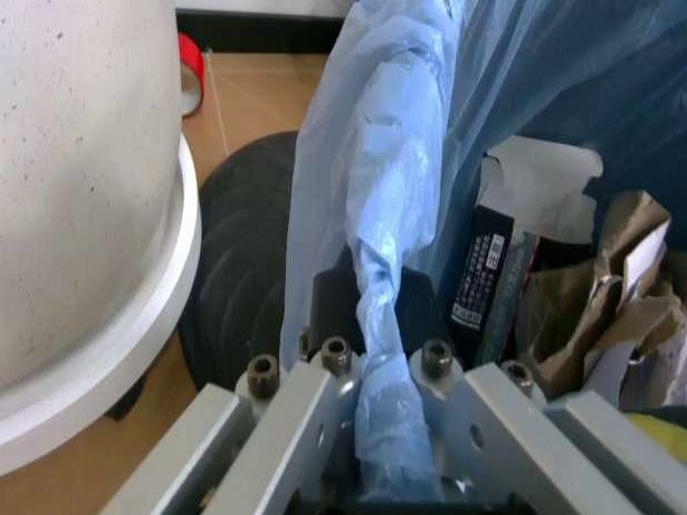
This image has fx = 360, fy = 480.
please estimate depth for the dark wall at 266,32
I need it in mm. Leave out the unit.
702
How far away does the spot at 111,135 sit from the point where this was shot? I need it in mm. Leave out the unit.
211
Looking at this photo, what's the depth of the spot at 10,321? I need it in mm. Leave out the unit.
203
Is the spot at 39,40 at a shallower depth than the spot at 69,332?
Yes
